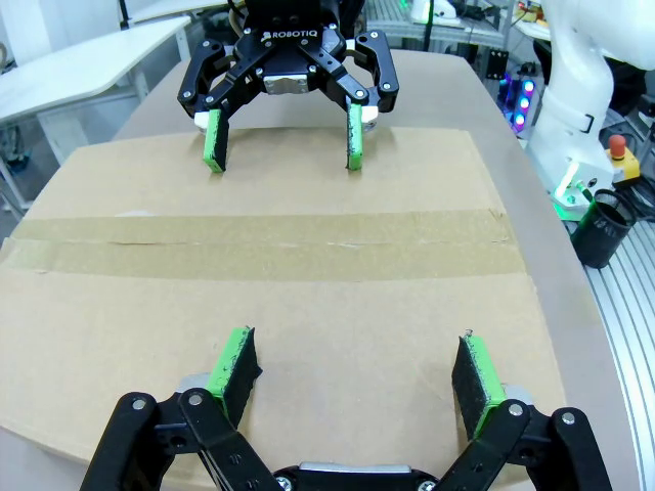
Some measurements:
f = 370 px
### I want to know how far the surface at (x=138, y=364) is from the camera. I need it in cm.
15.1 cm

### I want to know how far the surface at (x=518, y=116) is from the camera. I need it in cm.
179.1 cm

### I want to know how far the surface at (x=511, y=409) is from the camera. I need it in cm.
8.9 cm

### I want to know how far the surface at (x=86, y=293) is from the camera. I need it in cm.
17.5 cm

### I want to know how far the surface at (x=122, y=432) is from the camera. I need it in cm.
7.7 cm

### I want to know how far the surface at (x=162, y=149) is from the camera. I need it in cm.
26.2 cm

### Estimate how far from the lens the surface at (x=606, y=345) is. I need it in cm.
25.4 cm

